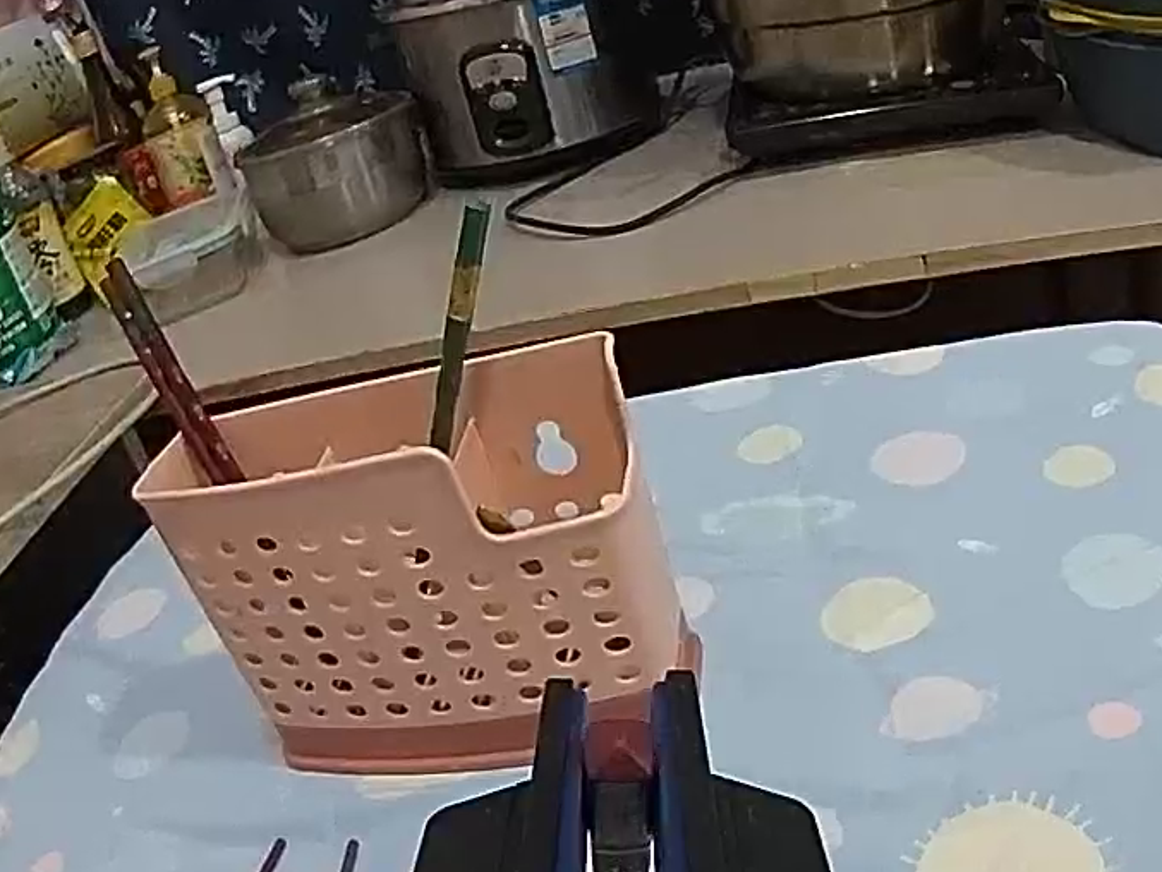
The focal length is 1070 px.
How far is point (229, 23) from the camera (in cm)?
123.2
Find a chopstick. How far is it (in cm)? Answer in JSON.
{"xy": [124, 301], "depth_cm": 40.3}
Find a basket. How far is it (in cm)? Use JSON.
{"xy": [392, 634], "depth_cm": 38.5}
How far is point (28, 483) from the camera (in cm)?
63.1
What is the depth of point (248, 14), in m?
1.222
